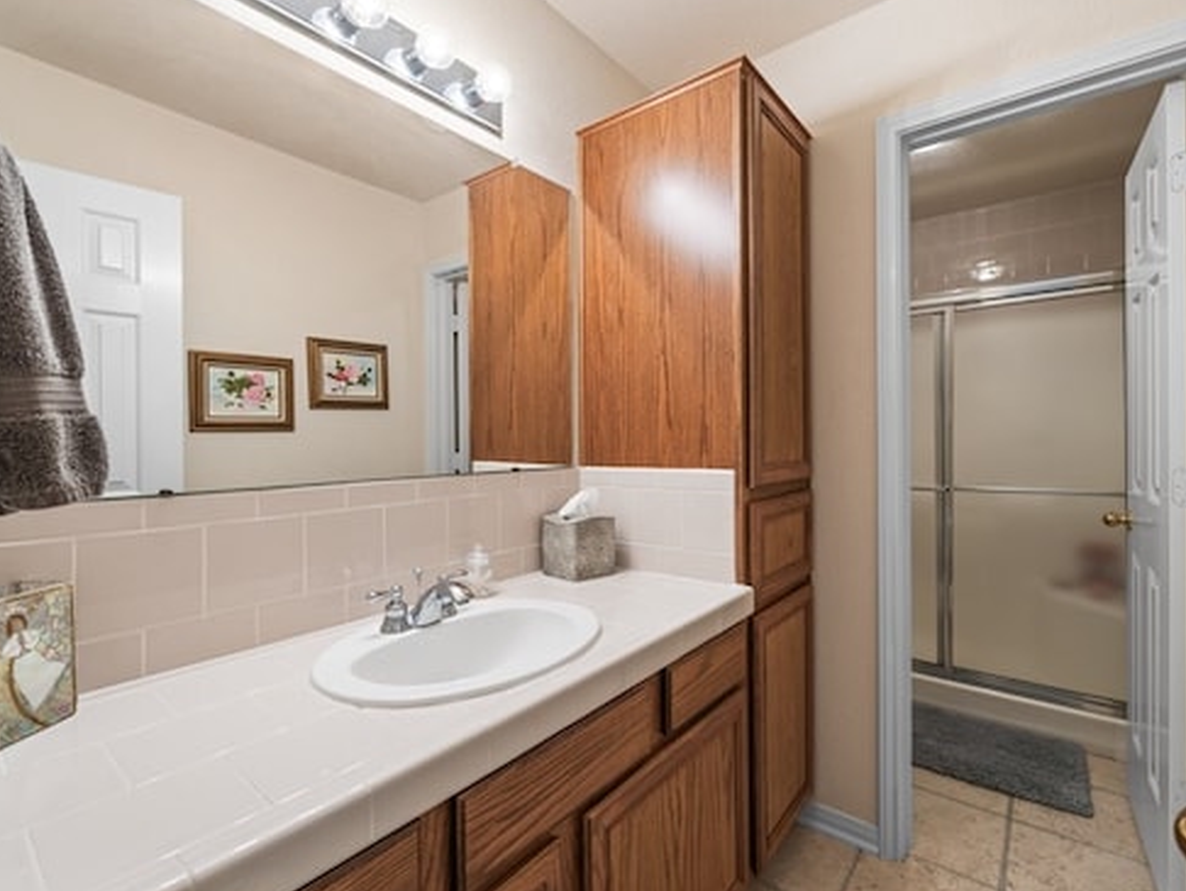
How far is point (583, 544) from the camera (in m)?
1.458
